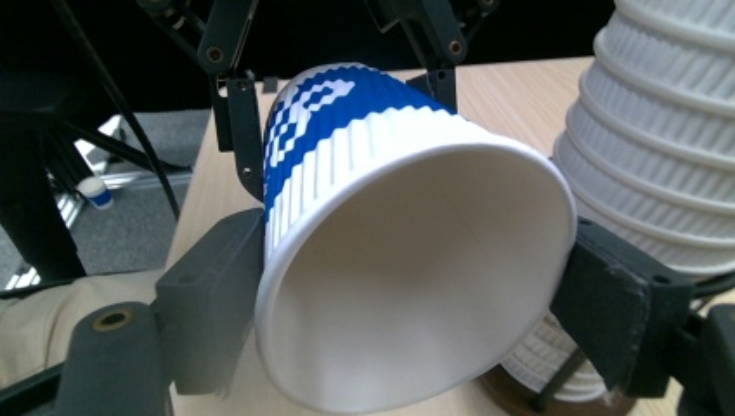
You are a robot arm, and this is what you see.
farther-by the spot at pixel 571,137 vs the cup located at 416,260: 4 centimeters.
the cup located at 416,260 ↔ the spot at pixel 371,368 distance: 3 centimeters.
measured depth of the spot at pixel 555,260: 8 centimeters.
